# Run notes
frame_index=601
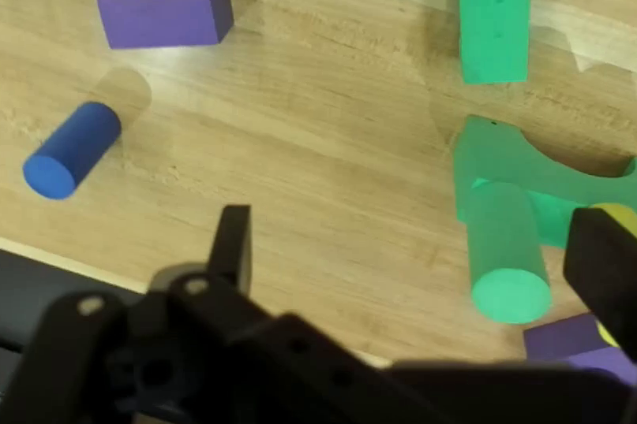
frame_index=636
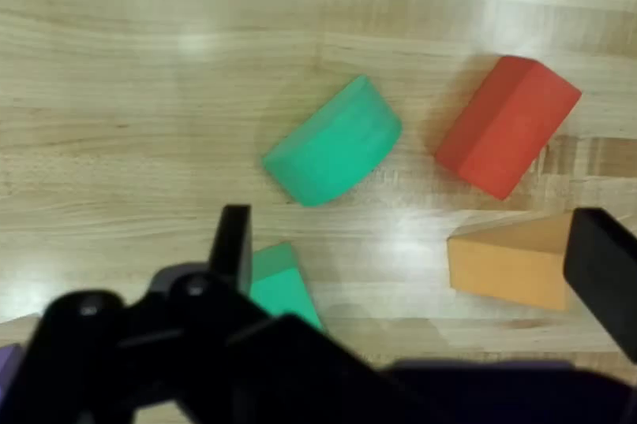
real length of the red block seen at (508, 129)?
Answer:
7.7 centimeters.
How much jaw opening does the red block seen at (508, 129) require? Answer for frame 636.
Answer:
5.1 centimeters.
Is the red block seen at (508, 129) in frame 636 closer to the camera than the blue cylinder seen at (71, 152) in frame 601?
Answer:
Yes.
